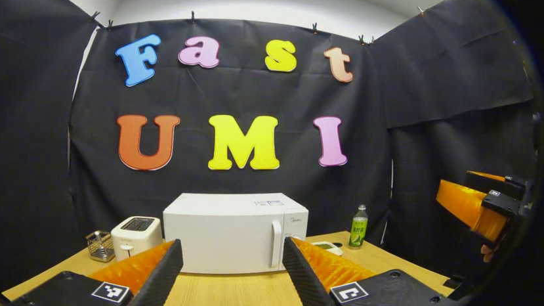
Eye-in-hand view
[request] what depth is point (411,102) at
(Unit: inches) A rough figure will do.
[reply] 38 inches
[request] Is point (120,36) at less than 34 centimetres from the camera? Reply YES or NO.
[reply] NO
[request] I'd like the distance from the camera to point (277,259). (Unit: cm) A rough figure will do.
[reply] 52 centimetres
